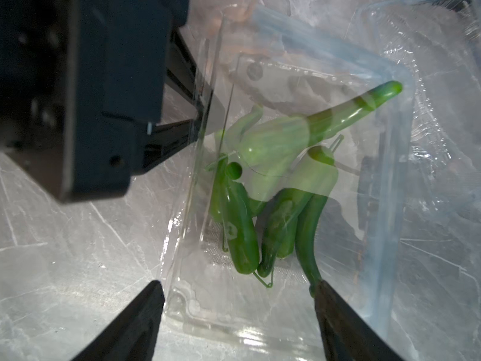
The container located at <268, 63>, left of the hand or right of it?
Right!
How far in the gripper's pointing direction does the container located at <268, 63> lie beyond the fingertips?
That'd be 17.3 centimeters.
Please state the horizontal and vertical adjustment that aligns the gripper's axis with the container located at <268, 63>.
You'd move 3.0 centimeters right and 9.2 centimeters up.
